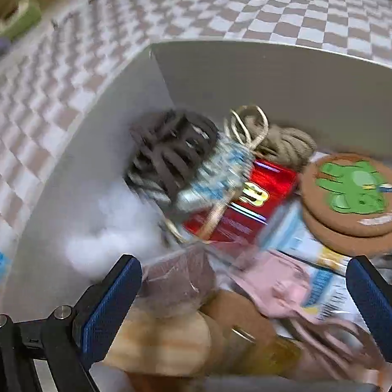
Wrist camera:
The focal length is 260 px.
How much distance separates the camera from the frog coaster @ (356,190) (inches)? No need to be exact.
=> Around 7 inches.
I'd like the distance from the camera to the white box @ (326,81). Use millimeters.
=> 155 millimeters.
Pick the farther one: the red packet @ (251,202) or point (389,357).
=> That's the red packet @ (251,202).
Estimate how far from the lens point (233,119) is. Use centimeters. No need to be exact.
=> 22 centimeters, roughly.
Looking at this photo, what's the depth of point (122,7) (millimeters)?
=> Point (122,7) sits about 472 millimeters away.
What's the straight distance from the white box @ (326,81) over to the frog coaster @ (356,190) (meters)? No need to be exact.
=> ~0.09 meters
